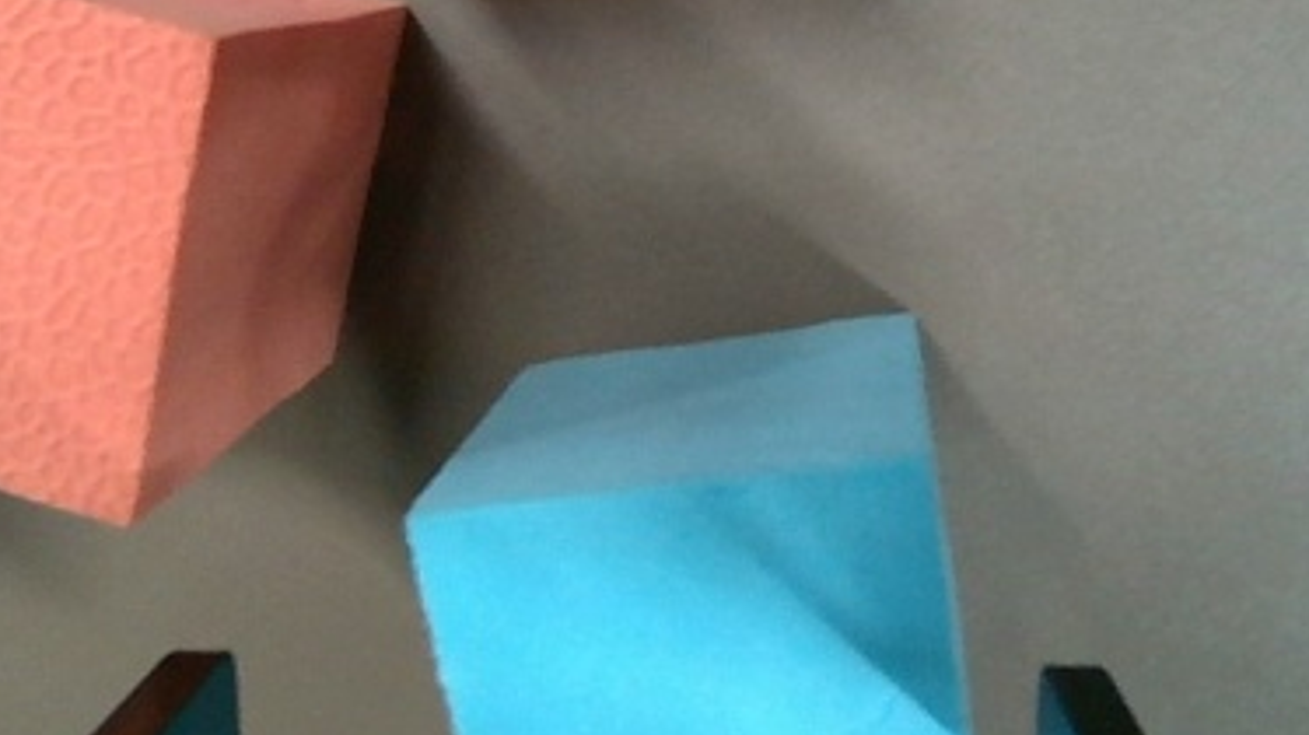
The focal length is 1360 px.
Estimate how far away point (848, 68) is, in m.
0.200
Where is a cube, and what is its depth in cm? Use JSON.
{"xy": [33, 162], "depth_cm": 14.8}
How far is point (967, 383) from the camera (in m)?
0.208
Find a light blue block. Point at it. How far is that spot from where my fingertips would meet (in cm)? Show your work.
Where the fingertips would meet: at (639, 734), depth ≈ 16.4 cm
Light blue block: at (687, 589), depth ≈ 15.4 cm
Forward = object depth - fingertip depth = 15.4 - 16.4 = -1.0 cm
Right of the fingertips ≈ 0.6 cm
Down from the fingertips ≈ -2.0 cm
Straight-line distance = sqrt(forward^2 + right^2 + down^2) = sqrt((-1.0)^2 + 0.6^2 + (-2.0)^2) = 2.3 cm
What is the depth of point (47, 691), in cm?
23.7
